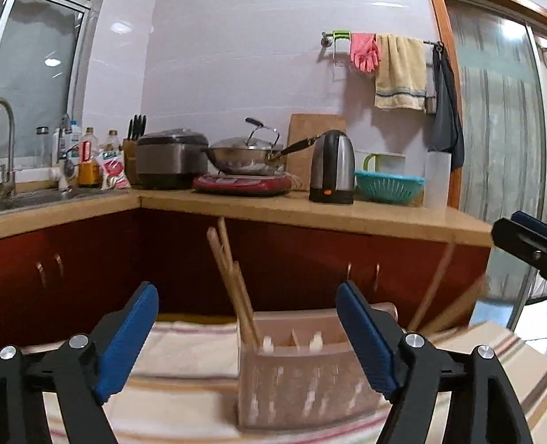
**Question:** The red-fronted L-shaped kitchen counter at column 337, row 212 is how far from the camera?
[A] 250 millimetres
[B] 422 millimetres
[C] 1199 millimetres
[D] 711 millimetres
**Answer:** D

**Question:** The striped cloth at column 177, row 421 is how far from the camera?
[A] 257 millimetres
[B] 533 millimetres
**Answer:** A

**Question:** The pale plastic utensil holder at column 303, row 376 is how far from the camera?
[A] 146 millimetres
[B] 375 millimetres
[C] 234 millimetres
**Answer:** C

